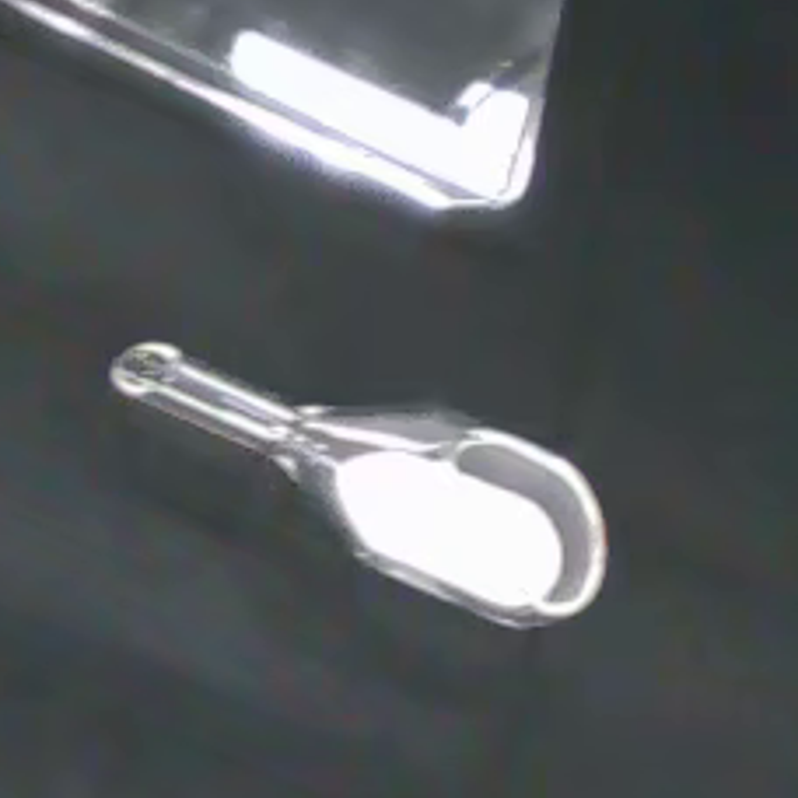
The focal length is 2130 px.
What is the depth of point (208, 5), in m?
0.46
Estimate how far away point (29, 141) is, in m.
0.43
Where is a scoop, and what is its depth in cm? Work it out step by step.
Pixel: (411, 491)
Edge pixels: (113, 366), (604, 571)
Apparent size = sqrt((604 - 113)^2 + (571 - 366)^2) = 532 px
True size: about 10.9 cm
Depth = focal length * true size / apparent size = 2130 * 10.9 / 532 = 43.6 cm
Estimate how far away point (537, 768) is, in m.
0.43
